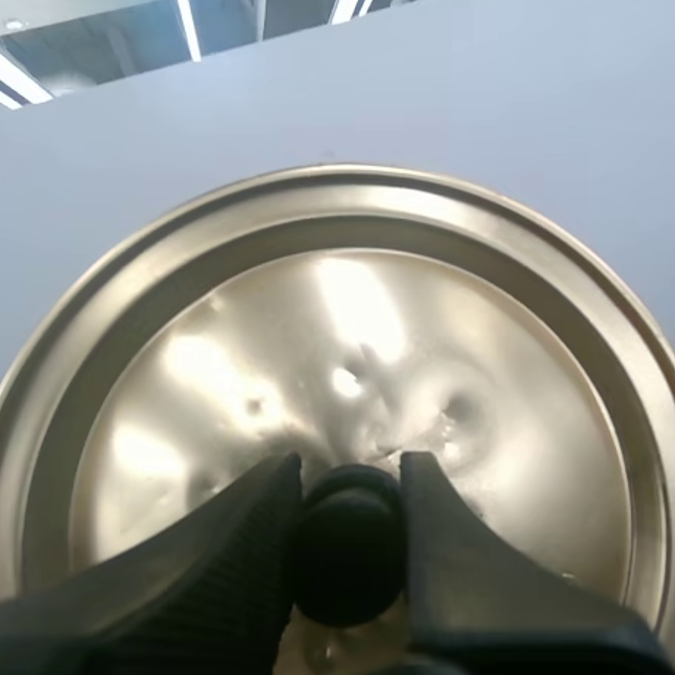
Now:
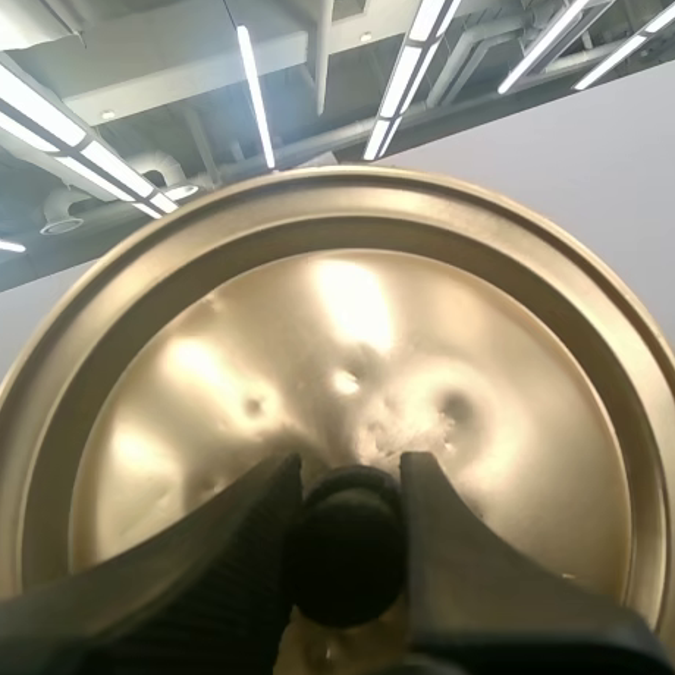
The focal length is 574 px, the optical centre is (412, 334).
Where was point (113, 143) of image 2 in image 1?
[21, 57]
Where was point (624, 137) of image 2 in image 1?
[597, 31]
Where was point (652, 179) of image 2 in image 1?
[625, 85]
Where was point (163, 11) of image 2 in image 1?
out of view
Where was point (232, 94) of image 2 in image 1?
[161, 14]
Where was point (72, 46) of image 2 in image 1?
out of view
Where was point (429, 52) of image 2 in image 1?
out of view
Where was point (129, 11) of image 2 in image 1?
out of view
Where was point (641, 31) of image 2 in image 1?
out of view
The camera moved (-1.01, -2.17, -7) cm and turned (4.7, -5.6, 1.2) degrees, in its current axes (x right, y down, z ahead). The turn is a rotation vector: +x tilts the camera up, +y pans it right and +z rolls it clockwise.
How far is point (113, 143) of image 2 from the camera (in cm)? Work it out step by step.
Match in image 1: (21, 57)
Lens distortion: small
With the camera's turn undone = (21, 57) rotated by (-4.7, 5.6, -1.2) degrees = (105, 134)
Parallax in y = 134 - 143 = -9 px, too small to triangulate
Depth ≈ 324.5 cm
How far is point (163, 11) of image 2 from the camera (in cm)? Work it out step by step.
Match in image 1: out of view, so can't triangulate
Depth ≈ 227.7 cm
